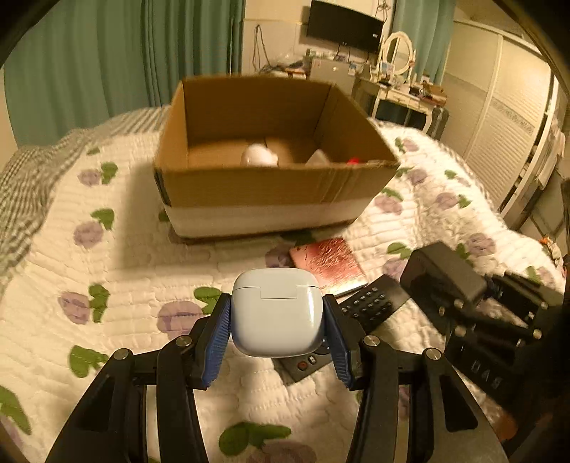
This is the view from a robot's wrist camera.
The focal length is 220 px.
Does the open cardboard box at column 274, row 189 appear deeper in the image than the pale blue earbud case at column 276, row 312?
yes
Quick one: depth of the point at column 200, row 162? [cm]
The depth is 23.8 centimetres.
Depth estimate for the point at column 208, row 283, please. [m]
Depth: 0.172 metres.
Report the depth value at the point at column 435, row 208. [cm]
It's about 24.1 centimetres away.
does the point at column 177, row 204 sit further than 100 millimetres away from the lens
yes
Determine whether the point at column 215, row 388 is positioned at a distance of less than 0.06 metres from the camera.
no
